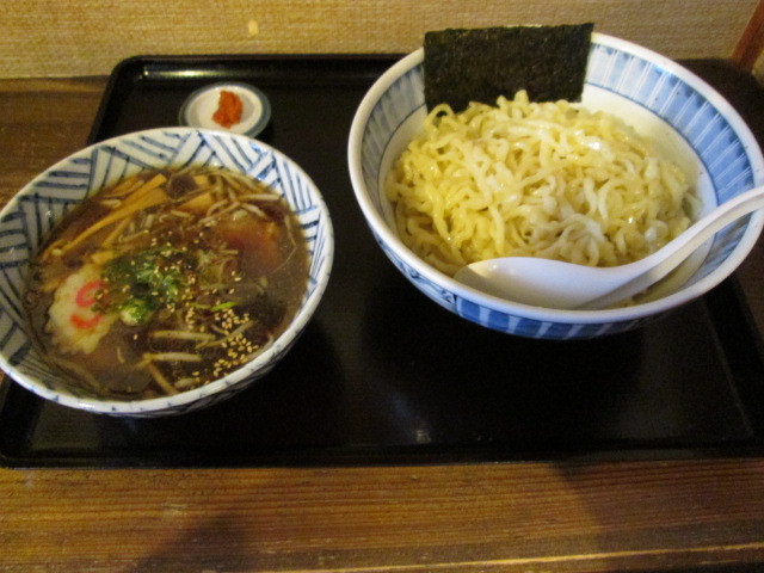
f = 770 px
Can you tell how far the dried seaweed piece located at (505, 63) is from the camera (mm)? A rough figure will do. Format: JSON
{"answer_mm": 423}
depth from camera for the point at (119, 189)
Report lengths in mm. A rough figure will do. Format: JSON
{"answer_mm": 413}
From where this photo was taken, how far away is the ramen noodle located at (534, 186) (mm)? A rough figure will do. Format: JSON
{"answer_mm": 403}
